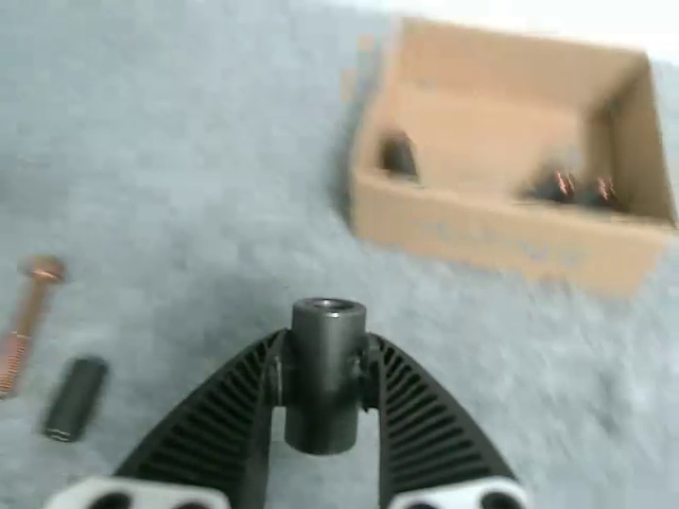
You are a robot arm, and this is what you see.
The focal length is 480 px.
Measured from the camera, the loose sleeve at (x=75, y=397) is 21.1 centimeters away.
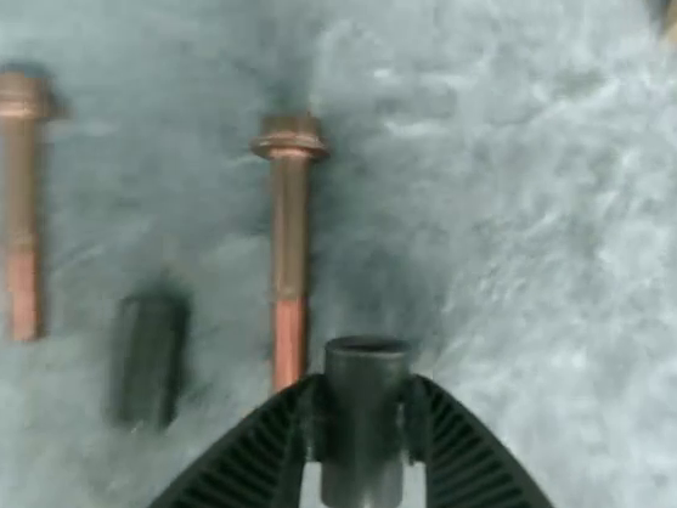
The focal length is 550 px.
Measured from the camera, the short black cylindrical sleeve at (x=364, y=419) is 11.3 centimeters away.
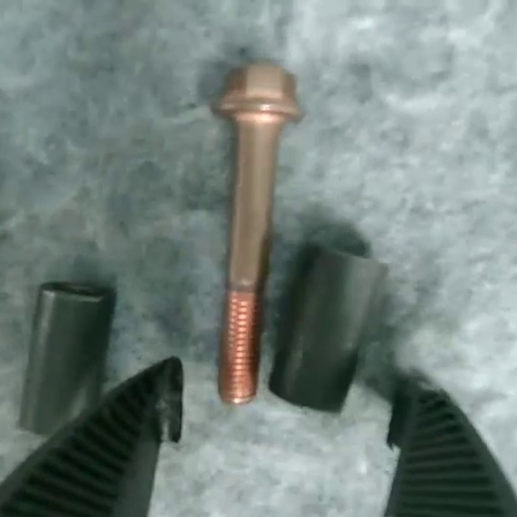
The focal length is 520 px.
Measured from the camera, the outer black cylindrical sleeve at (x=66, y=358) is 11.8 centimeters away.
